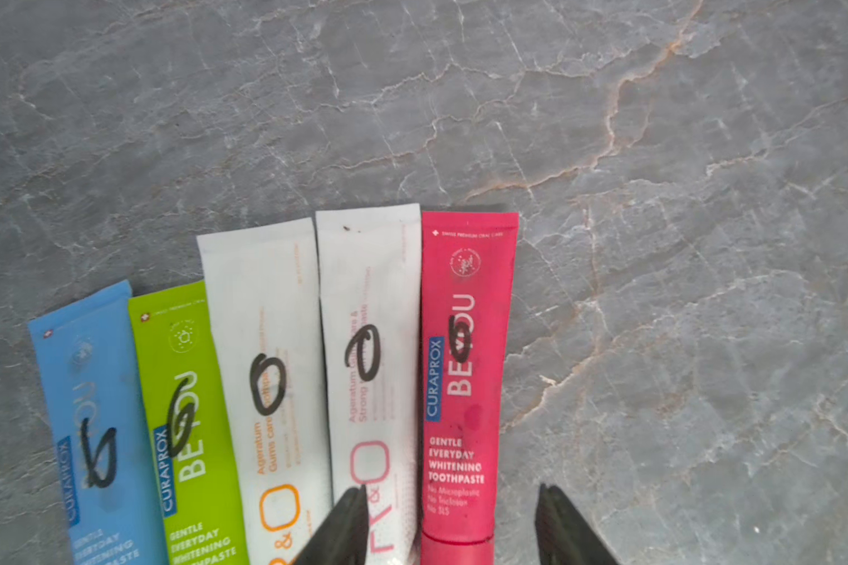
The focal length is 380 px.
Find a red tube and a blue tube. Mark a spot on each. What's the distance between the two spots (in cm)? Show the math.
Red tube: pixel (466, 371), depth ≈ 15.5 cm
Blue tube: pixel (93, 371), depth ≈ 16.1 cm
Gap across the image ≈ 16.1 cm
Depth gap = 16.1 - 15.5 = 0.6 cm
Distance = √(gap across the image² + depth gap²) = √(16.1² + 0.6²) = 16.1 cm
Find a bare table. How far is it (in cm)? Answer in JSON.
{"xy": [730, 244], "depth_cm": 18.5}
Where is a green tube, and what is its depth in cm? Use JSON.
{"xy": [192, 475], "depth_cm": 14.6}
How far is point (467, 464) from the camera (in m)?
0.144
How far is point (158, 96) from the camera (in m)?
0.200
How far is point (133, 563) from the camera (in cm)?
13.9
